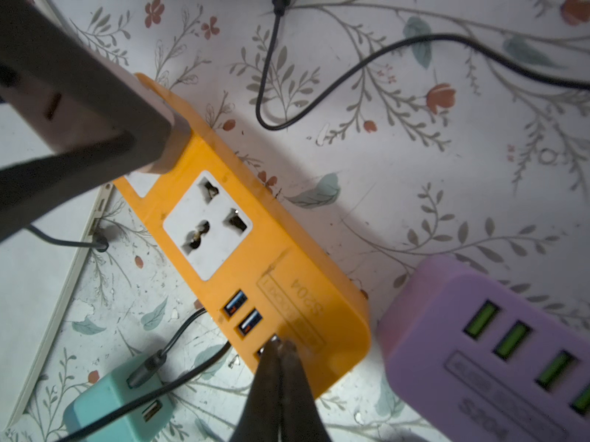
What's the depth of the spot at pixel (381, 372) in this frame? ~119 mm
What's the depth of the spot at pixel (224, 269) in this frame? ~104 mm
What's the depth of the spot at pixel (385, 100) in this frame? ~118 mm
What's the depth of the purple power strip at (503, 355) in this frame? ~82 mm
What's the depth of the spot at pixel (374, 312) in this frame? ~120 mm
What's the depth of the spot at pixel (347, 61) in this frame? ~122 mm
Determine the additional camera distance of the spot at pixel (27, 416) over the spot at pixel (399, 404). ~61 mm
